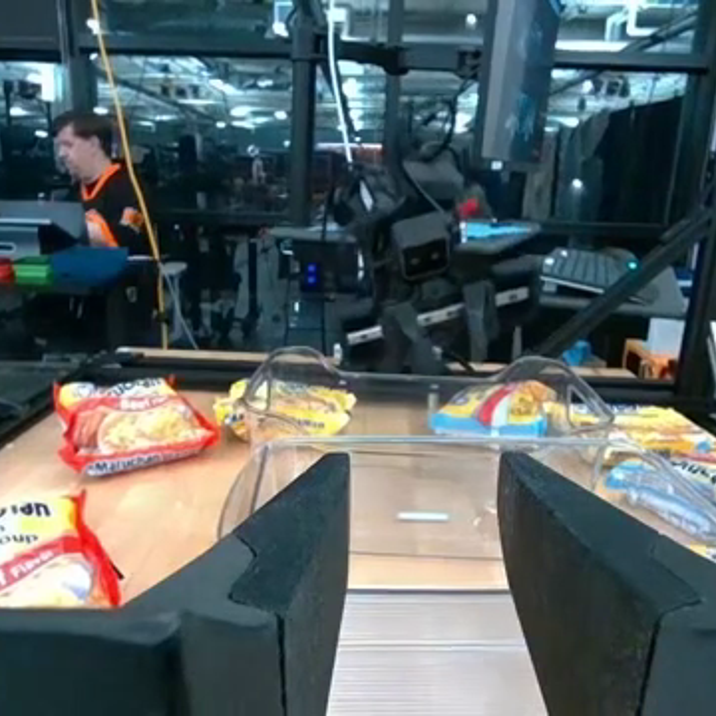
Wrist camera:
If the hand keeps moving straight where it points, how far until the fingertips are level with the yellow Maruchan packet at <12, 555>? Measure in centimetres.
20.3

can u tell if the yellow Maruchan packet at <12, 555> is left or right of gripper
left

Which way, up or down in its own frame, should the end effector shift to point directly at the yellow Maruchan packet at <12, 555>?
down

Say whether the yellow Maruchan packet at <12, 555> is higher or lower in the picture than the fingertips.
lower

